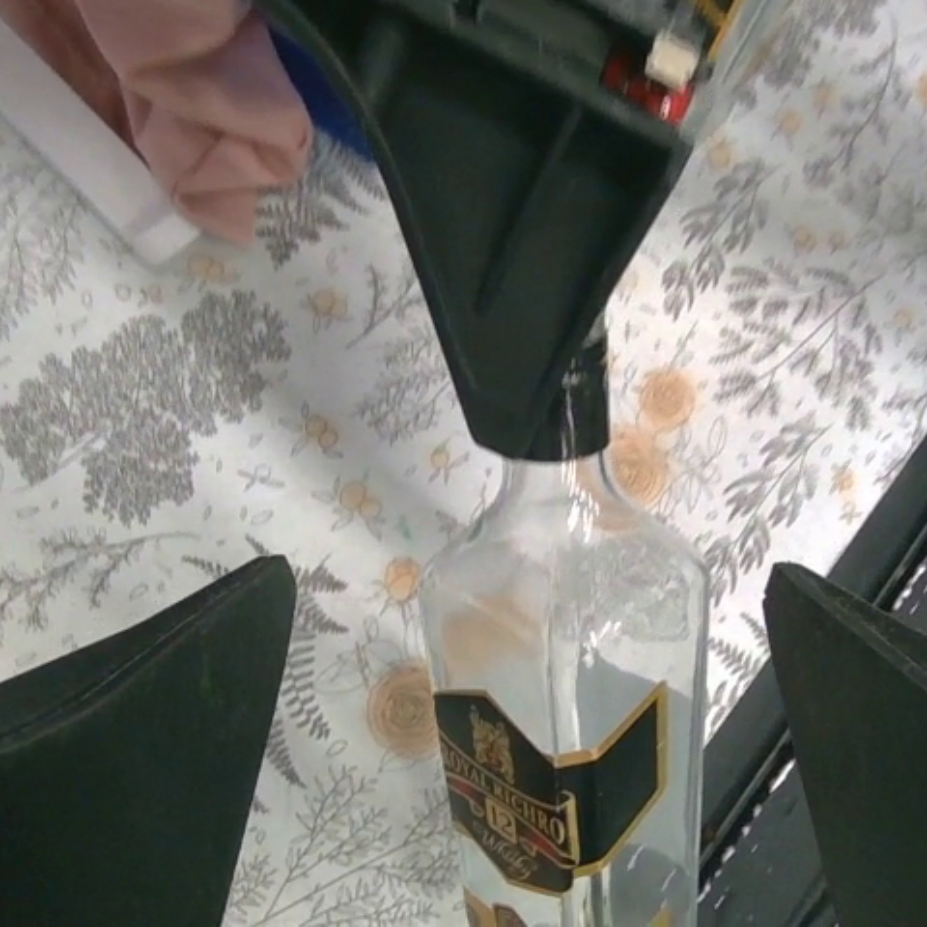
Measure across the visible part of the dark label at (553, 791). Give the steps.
Actual span ~ 6.1 cm
Opposite edges: (450, 795), (664, 787)
Span in pixels = sqrt((664 - 450)**2 + (795 - 787)**2) = 214 px
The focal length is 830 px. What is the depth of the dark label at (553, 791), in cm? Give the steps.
Depth = focal length * actual span / span in pixels = 830 * 6.1 / 214 = 23.7 cm
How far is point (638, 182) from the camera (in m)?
0.170
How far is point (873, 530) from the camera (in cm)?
41.6
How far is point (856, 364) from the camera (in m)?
0.430
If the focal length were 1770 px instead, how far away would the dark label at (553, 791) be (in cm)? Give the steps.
Depth = focal length * actual span / span in pixels = 1770 * 6.1 / 214 = 50.5 cm
